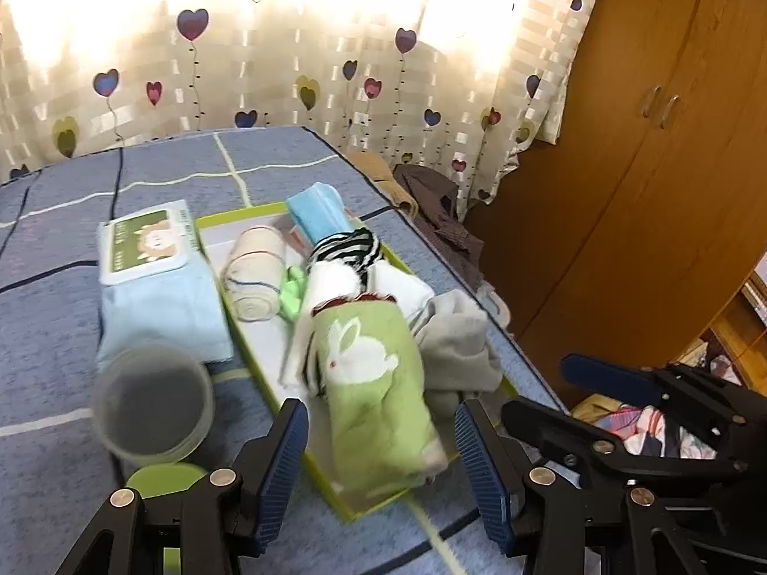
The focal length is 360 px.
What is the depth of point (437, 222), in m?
0.82
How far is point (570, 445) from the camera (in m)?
0.11
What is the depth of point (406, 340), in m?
0.20
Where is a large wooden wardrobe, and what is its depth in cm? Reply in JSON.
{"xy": [619, 236], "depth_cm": 74.0}
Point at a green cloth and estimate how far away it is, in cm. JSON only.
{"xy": [369, 366], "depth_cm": 19.0}
